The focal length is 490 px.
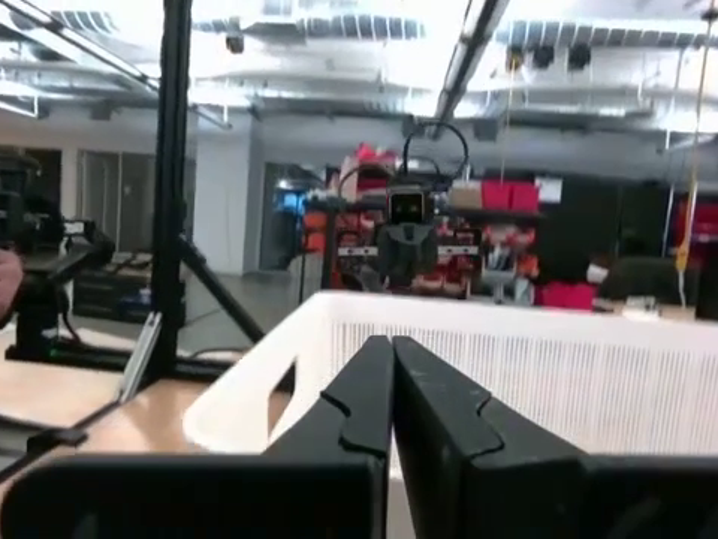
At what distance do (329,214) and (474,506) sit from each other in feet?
8.112

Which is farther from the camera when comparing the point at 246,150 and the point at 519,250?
the point at 246,150

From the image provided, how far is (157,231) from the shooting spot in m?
0.736

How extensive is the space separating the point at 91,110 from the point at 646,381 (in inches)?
207.08

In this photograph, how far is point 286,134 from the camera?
480.9 cm

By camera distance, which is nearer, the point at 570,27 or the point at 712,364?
the point at 712,364

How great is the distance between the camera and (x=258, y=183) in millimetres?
4838

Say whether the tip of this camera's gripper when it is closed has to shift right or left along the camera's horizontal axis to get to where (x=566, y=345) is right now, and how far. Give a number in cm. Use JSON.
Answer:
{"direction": "right", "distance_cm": 15.6}

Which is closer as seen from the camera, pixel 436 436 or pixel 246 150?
pixel 436 436

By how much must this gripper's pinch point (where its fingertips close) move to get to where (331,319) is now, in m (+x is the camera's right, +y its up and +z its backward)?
(-0.030, -0.022, -0.289)

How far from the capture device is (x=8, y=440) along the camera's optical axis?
53.2 centimetres

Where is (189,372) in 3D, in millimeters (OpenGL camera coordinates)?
(-274, -165, -766)

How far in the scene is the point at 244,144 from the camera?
4.821 m

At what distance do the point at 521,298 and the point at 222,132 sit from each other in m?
3.709

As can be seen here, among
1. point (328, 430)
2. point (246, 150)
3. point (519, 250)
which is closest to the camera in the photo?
point (328, 430)

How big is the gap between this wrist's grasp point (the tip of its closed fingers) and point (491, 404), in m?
0.041

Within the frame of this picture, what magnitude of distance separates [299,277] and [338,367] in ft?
7.301

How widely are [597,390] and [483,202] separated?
1852 millimetres

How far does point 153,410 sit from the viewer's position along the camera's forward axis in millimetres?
643

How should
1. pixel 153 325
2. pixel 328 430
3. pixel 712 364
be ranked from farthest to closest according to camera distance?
pixel 153 325 > pixel 712 364 > pixel 328 430

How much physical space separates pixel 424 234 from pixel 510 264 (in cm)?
167.5

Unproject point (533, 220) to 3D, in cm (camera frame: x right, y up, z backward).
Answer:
(75.1, 21.1, -212.9)

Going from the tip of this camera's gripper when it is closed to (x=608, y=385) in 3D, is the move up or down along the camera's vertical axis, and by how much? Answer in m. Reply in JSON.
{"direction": "down", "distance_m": 0.071}

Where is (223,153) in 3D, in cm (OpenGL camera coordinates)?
(-136.9, 116.7, -482.6)

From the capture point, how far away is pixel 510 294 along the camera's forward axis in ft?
7.088

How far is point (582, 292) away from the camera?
2.179 meters

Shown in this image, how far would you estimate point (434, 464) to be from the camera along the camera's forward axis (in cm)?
7.0
